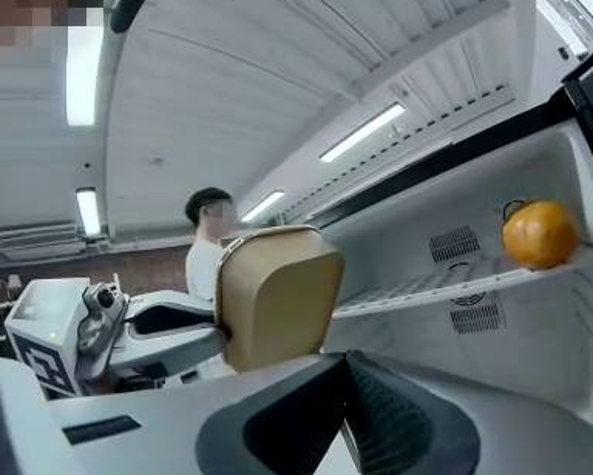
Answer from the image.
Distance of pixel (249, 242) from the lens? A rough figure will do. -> I'd say 0.2 m.
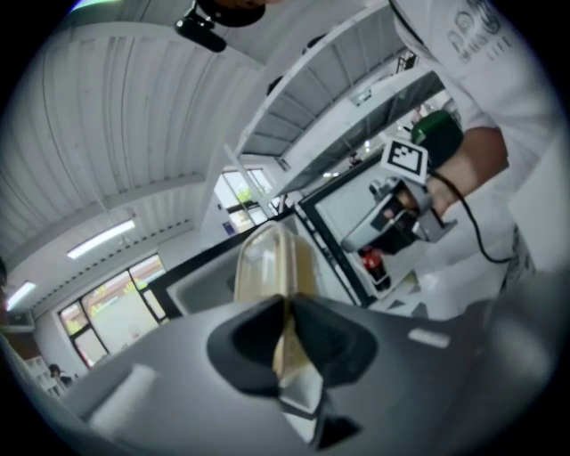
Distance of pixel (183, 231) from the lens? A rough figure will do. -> I'd say 3.1 m.
